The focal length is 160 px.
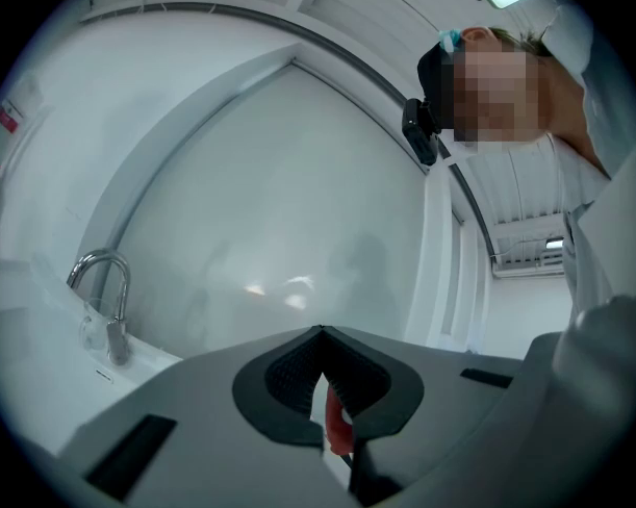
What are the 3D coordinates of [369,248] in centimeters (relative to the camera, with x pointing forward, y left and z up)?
(82.4, -27.6, 3.1)

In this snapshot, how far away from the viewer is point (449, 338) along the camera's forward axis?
4.507 feet

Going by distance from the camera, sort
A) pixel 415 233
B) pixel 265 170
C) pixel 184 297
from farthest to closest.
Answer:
pixel 415 233 > pixel 265 170 > pixel 184 297

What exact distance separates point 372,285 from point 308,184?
606mm

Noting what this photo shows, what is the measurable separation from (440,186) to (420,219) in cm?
46.1

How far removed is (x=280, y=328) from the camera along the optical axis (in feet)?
1.854

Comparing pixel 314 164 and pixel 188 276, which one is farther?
pixel 314 164

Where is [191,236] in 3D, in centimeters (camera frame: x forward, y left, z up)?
(45.5, 43.7, 5.9)

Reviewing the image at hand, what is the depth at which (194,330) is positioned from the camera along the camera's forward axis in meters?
0.424

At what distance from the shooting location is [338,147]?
809 millimetres

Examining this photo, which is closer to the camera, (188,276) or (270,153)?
(188,276)

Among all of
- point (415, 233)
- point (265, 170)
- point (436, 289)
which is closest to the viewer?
point (265, 170)

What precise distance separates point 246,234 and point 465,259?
2.384 metres

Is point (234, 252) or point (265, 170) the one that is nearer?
point (234, 252)

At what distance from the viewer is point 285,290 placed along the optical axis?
23.32 inches

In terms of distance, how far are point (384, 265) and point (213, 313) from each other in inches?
33.84

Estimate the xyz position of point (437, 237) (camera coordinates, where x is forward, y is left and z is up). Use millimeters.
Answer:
(1064, -949, 128)

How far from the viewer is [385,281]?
86.6 cm

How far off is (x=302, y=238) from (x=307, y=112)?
774 millimetres

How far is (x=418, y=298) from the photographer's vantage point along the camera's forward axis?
3.288 feet

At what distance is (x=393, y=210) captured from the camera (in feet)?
3.205

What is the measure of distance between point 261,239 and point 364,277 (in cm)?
53.3

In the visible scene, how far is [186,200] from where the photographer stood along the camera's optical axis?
0.454 meters
